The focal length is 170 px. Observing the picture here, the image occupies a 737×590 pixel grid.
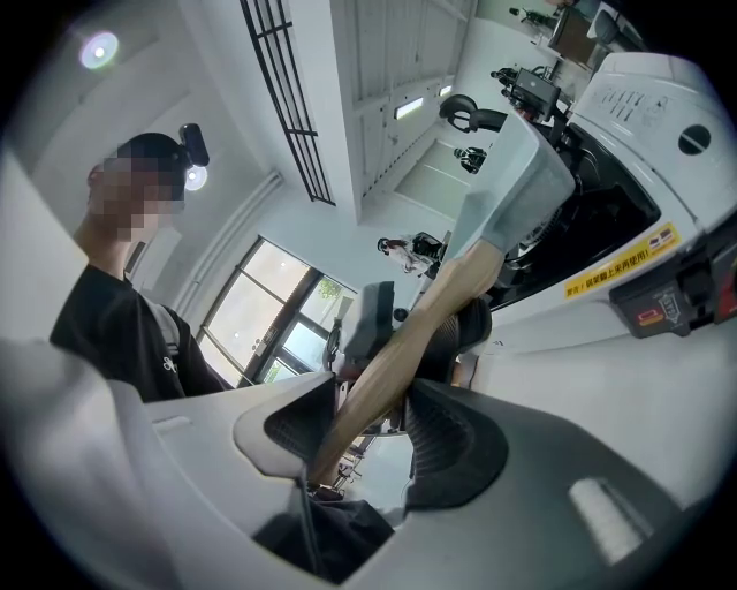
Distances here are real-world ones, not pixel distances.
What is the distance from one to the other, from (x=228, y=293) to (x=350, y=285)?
9.307 feet

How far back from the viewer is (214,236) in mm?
2947

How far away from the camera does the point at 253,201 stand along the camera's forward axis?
10.529ft

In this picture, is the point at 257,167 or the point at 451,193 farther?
the point at 451,193

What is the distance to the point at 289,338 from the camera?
120.93 inches

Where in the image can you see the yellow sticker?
(622, 264)

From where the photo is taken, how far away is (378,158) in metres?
3.00

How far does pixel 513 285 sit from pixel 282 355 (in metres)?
3.55

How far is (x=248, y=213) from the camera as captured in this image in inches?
126.38

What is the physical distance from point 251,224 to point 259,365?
3083 mm

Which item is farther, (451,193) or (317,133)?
(451,193)

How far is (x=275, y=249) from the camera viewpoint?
3533 millimetres

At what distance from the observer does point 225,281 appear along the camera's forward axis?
3.32m

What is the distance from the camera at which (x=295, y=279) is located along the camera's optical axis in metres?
3.36

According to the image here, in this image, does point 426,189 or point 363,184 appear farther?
point 426,189

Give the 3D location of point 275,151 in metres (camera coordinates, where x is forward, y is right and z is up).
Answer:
(2.590, -1.847, 2.728)

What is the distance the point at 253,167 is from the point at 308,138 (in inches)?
73.86

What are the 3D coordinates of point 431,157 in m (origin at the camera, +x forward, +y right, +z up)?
(4.007, 1.696, 3.756)
